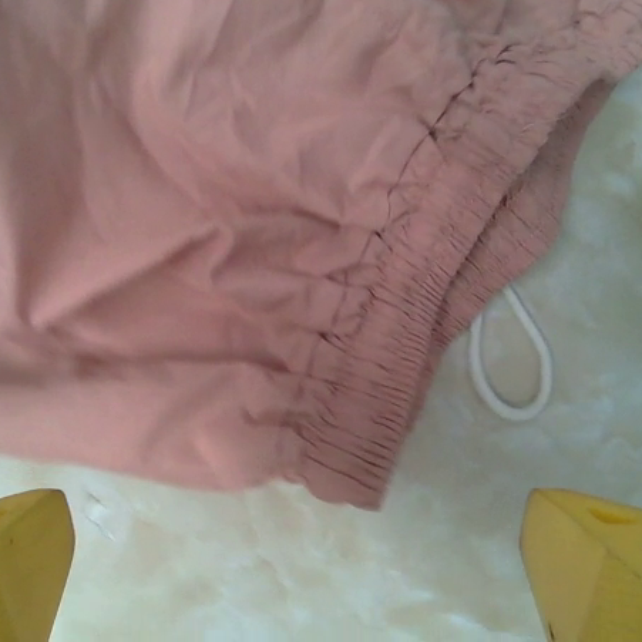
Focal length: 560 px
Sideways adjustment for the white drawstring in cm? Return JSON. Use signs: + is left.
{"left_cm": -9.0}
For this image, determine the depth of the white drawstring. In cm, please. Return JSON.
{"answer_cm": 24.4}
